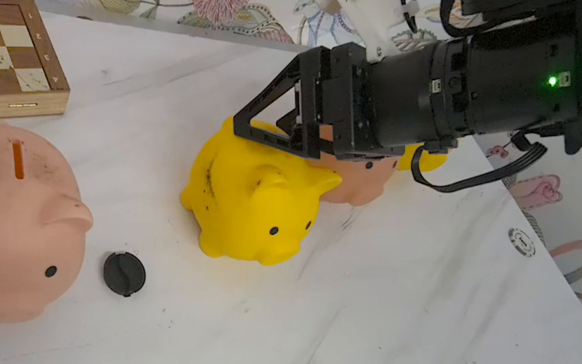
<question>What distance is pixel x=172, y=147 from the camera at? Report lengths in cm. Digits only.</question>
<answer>46.4</answer>
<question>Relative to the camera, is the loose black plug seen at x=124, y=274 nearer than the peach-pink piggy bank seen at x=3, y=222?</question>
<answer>no</answer>
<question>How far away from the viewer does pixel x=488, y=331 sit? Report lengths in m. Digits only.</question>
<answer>0.583</answer>
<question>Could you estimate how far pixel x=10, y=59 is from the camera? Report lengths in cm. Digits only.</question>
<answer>36.7</answer>
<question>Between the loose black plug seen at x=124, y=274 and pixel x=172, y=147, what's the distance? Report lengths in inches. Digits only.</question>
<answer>6.1</answer>
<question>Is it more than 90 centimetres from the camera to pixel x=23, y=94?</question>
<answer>no</answer>
